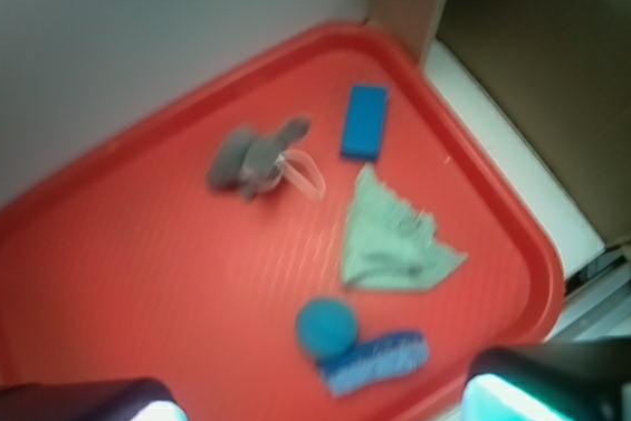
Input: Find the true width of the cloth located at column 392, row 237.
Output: ~0.082 meters
